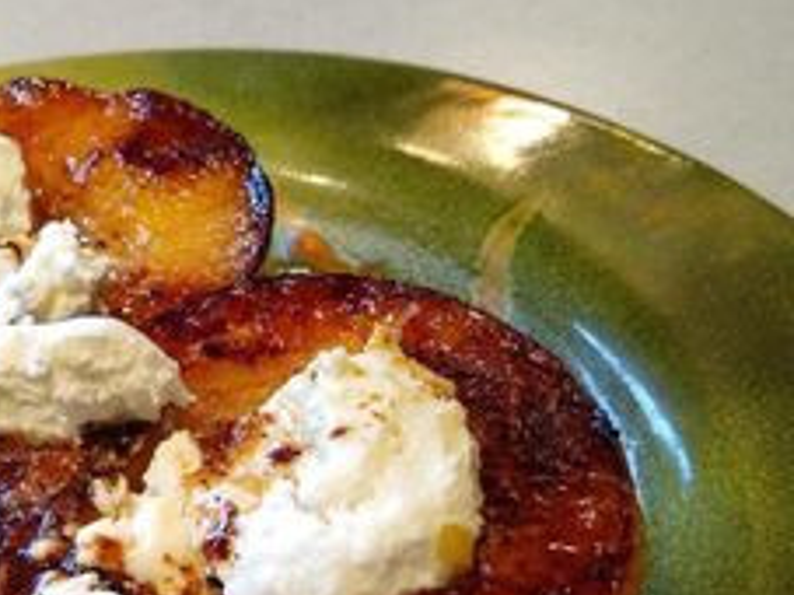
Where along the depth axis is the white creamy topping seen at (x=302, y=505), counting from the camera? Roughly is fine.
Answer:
29cm
